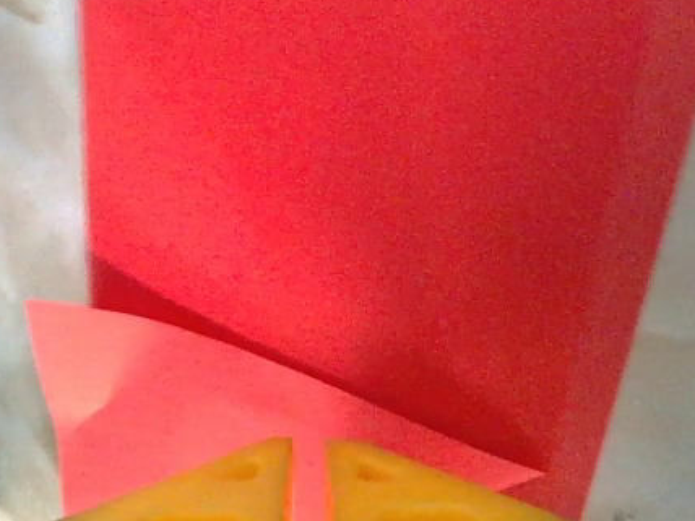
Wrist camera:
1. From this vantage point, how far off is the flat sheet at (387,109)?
about 0.083 m
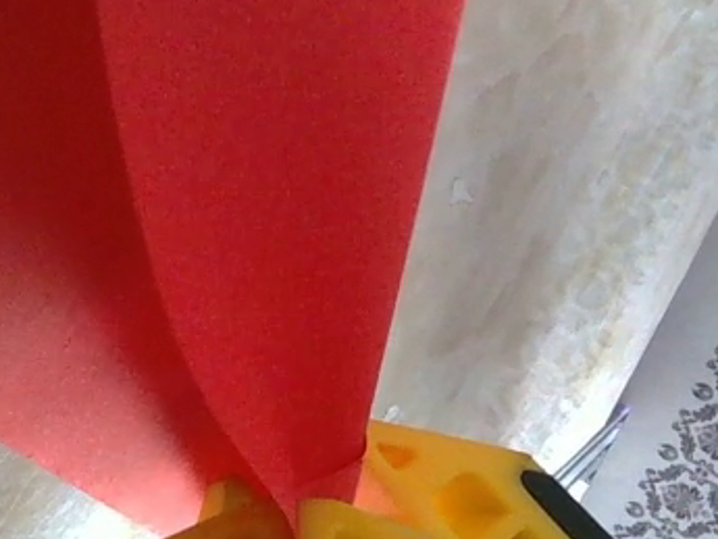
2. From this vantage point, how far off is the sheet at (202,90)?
about 0.095 m
